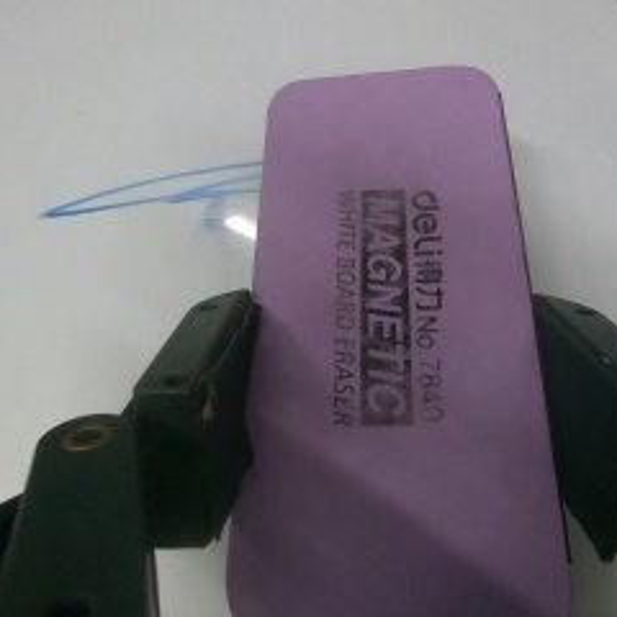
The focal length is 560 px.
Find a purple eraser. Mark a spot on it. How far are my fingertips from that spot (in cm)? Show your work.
Where the fingertips would meet: at (377, 340), depth: about 11.2 cm
Purple eraser: at (397, 520), depth: about 7.6 cm
Ahead = object depth - fingertip depth = 7.6 - 11.2 = -3.6 cm
Right of the fingertips: about 0.0 cm
Down from the fingertips: about 2.3 cm
Total distance = sqrt(ahead^2 + right^2 + down^2) = sqrt((-3.6)^2 + 0.0^2 + 2.3^2) = 4.3 cm
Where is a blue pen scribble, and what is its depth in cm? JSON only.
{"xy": [232, 178], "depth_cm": 15.2}
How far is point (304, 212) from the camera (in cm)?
9.6
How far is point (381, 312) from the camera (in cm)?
8.7
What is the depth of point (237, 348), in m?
0.08
